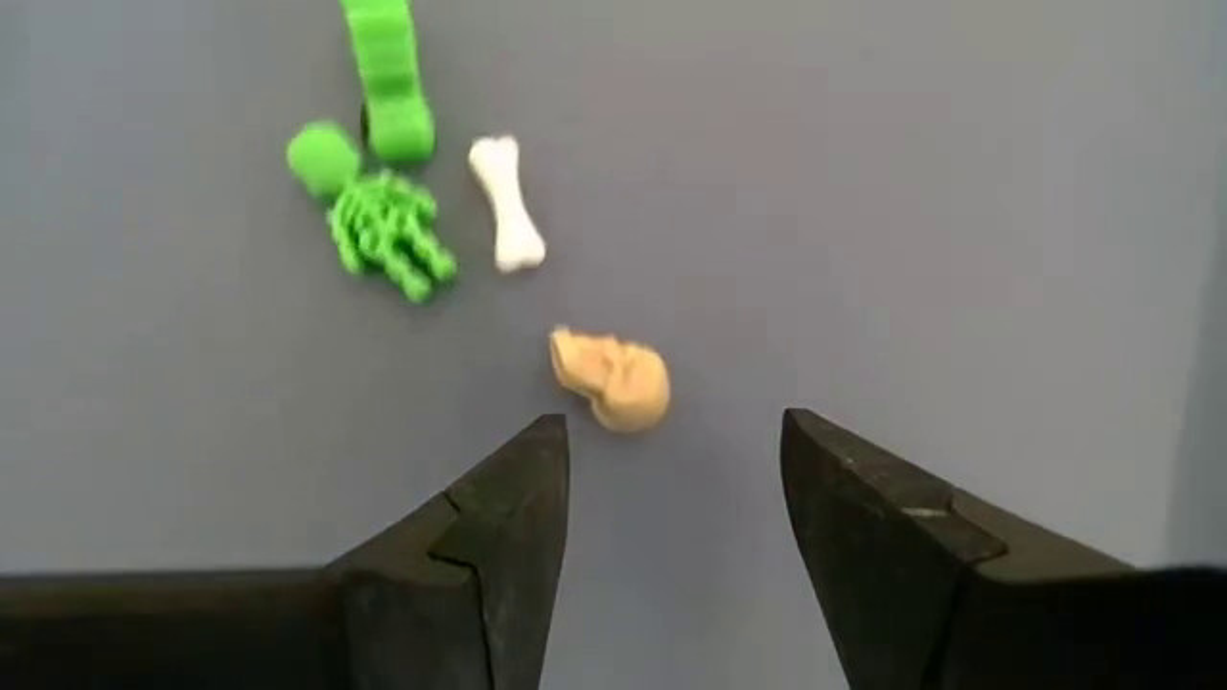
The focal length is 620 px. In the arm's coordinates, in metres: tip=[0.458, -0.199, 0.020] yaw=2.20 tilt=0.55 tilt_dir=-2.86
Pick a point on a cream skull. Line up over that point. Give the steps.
Cream skull: at (612, 380)
Spot straight below the gripper: (646, 450)
Error right in the image ~ -0.009 m
Error up in the image ~ 0.013 m
Image right, in the arm's axes = (cos(yaw), sin(yaw)) = (cos(2.20), sin(2.20)) = (-0.589, 0.808)
Image up, in the arm's axes = (-sin(yaw), cos(yaw)) = (-0.808, -0.589)
Move = error right * image right + error up * image up = -0.009 * (-0.589, 0.808) + 0.013 * (-0.808, -0.589) = (-0.005, -0.015) m
Goal = tip + move = (0.458, -0.199) + (-0.005, -0.015) = (0.453, -0.214) m
Length of the move = sqrt((-0.005)**2 + (-0.015)**2) = 0.016 m
Lined up before the move (within 0.02 m)? 0.016 < 0.02, so yes
